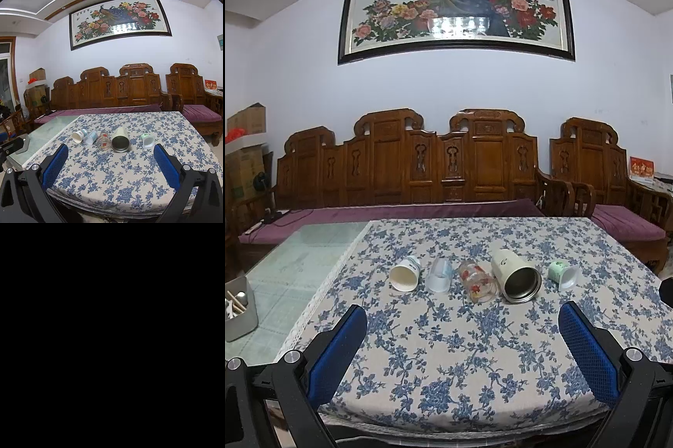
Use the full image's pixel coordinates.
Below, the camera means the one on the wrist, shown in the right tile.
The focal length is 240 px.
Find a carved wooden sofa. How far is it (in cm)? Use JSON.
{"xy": [424, 167], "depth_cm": 158.7}
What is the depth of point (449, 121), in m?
1.53
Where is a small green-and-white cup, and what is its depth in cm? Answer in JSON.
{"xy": [562, 274], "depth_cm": 53.3}
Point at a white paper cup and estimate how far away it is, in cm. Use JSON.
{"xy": [406, 274], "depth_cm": 54.5}
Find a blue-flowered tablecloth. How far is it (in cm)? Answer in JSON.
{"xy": [456, 355], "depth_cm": 38.8}
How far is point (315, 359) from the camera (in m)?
0.07
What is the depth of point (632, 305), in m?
0.47
